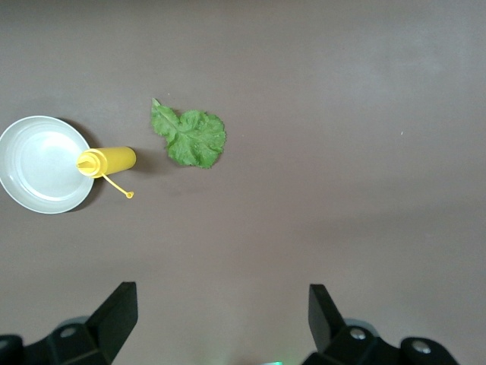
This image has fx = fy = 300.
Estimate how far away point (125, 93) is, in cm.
58.5
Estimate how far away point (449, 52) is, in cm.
57.6
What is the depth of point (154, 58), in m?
0.574
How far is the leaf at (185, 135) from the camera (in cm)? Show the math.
Real span ~ 14.5 cm
Endpoints: (153, 128), (223, 145)
Span in pixels = sqrt((223 - 153)**2 + (145 - 128)**2) = 72 px
Distance = focal length * real span / span in pixels = 300 * 14.5 / 72 = 60.4 cm
